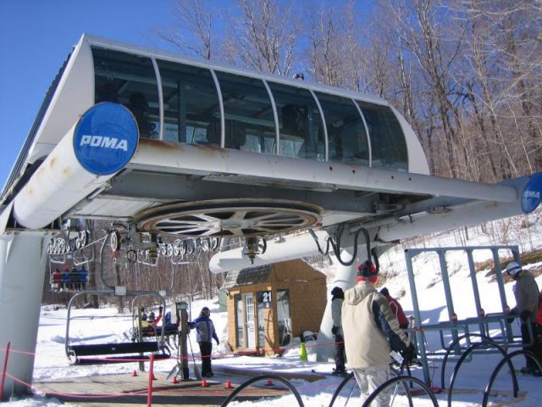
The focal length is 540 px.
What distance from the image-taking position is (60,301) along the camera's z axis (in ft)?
168

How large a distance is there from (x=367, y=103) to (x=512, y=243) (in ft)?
48.2

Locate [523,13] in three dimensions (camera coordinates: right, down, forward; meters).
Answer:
(8.48, -6.38, 18.22)

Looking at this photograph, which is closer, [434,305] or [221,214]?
[221,214]

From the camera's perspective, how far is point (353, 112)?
10.1 m

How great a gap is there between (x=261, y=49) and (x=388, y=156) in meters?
20.4

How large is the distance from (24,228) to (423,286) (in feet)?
59.9

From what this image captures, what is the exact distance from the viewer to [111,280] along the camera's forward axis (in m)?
53.2

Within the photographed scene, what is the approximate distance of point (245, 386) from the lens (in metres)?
4.43

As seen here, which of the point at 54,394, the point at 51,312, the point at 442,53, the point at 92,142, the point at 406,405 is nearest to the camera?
the point at 92,142

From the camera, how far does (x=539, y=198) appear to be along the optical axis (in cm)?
923

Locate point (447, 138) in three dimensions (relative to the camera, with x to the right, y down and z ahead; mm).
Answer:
(9592, -3519, 29516)

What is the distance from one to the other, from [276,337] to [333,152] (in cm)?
915

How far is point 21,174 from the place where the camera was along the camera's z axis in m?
7.54

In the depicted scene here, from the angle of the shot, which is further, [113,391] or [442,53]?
[442,53]

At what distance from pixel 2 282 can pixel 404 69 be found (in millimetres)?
26523

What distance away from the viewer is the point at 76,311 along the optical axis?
4241 centimetres

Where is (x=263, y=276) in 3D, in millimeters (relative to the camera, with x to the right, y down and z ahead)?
(-238, 2423, 17969)

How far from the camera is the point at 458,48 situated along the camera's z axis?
92.1ft

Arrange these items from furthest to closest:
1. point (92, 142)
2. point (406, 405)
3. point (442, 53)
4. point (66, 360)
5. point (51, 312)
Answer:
point (51, 312) → point (442, 53) → point (66, 360) → point (406, 405) → point (92, 142)

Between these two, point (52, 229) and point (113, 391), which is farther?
point (113, 391)

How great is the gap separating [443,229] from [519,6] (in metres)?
8.81

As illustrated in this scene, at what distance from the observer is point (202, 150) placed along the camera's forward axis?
628cm
